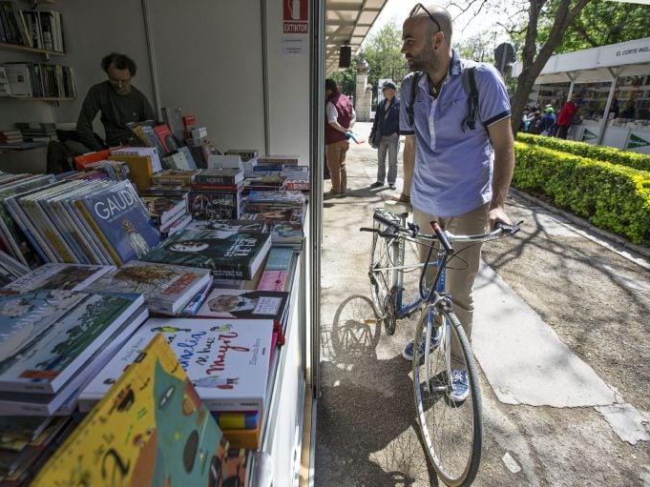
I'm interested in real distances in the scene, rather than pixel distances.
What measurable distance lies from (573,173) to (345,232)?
3706 mm

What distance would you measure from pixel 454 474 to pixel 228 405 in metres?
1.64

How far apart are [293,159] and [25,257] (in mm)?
2011

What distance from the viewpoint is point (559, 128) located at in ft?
42.8

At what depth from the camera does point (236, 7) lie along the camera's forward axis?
10.4 feet

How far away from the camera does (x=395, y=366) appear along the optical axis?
8.59ft

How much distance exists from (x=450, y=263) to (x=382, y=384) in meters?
0.93

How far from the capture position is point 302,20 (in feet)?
10.3

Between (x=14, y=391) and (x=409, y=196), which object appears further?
(x=409, y=196)

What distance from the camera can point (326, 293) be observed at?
11.5 feet

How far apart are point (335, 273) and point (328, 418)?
1810mm

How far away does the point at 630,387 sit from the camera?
8.10ft

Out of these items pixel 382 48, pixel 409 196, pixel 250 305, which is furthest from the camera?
pixel 382 48

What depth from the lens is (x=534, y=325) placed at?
10.0 feet

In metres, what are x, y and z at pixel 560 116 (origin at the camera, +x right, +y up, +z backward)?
(7.92, 4.27, -12.70)

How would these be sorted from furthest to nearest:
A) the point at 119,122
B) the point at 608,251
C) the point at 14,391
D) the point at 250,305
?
the point at 608,251, the point at 119,122, the point at 250,305, the point at 14,391

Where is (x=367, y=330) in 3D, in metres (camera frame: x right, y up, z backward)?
(0.34, -0.70, -3.02)

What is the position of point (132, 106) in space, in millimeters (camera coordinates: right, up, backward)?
(-1595, 1136, -3111)

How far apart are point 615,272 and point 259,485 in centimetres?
455

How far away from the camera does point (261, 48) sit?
129 inches

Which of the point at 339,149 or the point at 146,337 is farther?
the point at 339,149

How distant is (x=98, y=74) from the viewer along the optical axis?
3.58 m
